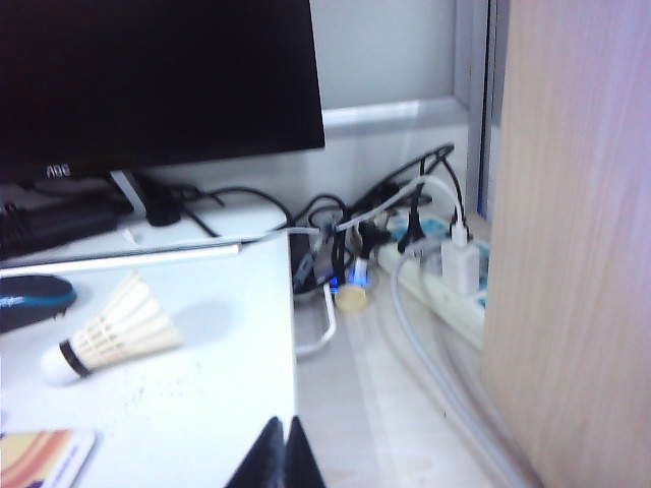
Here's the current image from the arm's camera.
the power strip seen at x=438, y=280 distance (gripper tips): 36.0 cm
